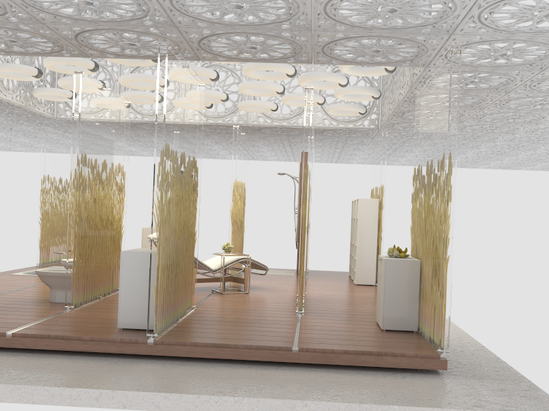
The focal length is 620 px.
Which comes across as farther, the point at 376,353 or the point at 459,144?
the point at 459,144

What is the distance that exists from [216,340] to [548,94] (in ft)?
17.5

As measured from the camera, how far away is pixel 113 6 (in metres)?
5.21

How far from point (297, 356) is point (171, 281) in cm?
145

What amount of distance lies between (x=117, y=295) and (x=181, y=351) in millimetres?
3016

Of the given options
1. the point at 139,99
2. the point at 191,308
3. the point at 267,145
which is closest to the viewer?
the point at 191,308

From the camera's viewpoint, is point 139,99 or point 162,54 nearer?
point 162,54

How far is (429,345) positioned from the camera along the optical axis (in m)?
5.56

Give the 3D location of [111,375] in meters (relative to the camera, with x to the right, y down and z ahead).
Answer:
(-1.25, 1.31, 4.77)

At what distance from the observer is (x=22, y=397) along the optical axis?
14.5ft

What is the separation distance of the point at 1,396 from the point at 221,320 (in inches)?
97.9

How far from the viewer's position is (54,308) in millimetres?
6838

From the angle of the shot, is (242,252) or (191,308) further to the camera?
(242,252)

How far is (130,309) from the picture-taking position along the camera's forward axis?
574 centimetres

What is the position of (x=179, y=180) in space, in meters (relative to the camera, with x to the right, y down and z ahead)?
(-0.92, -0.24, 6.08)

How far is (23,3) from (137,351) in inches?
121

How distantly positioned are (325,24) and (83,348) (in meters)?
3.50

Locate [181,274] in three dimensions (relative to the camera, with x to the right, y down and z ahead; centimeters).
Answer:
(-95, 70, 631)

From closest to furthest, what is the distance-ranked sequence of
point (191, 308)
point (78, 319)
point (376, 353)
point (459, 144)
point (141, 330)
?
point (376, 353), point (141, 330), point (78, 319), point (191, 308), point (459, 144)

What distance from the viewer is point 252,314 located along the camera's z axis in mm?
6924

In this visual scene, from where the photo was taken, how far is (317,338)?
18.7 feet

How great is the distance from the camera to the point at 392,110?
32.1 ft

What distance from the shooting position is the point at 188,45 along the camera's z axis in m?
6.31
